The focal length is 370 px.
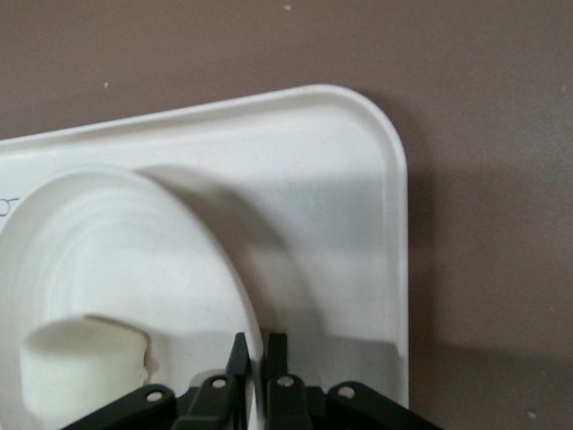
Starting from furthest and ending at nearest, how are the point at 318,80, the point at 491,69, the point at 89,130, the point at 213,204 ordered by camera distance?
1. the point at 89,130
2. the point at 213,204
3. the point at 318,80
4. the point at 491,69

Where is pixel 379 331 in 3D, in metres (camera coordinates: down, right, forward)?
(0.045, 0.036, 0.142)

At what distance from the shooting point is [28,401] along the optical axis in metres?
0.168

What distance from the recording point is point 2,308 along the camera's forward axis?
0.682 ft

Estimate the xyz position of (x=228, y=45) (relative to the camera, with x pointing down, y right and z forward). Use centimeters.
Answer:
(-7.8, -2.7, 17.0)

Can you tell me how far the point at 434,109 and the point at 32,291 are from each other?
23.2 centimetres

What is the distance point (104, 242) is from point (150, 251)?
0.031 meters

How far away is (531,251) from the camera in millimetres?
123

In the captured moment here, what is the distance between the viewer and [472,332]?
5.19 inches

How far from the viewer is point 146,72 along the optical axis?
0.193 meters

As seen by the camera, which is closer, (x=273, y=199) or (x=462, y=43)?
(x=462, y=43)

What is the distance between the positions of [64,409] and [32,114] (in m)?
0.184

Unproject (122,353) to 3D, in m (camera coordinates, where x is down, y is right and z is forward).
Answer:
(0.069, -0.081, 0.180)

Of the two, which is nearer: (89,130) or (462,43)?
(462,43)

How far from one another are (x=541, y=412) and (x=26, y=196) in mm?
242

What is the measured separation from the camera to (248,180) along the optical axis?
166mm

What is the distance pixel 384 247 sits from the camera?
142 millimetres

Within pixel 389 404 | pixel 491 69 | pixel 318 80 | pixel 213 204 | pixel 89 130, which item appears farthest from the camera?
pixel 89 130

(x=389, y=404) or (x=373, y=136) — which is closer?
(x=389, y=404)

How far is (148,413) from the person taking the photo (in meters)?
0.101

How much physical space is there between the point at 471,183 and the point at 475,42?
0.049 meters

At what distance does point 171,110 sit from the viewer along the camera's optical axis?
7.36 inches
